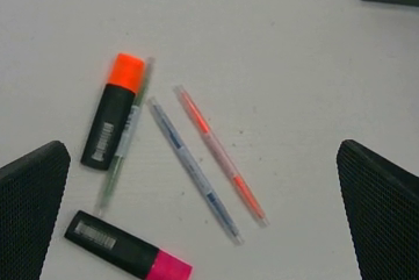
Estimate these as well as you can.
To be level with the pink highlighter at (128, 252), the gripper must still advance 6.6 centimeters.
The lateral move that lines the hand up with the green pen at (120, 164) is 7.7 centimeters to the left.
The orange pen at (220, 154) lies at roughly 41.5 centimeters from the camera.
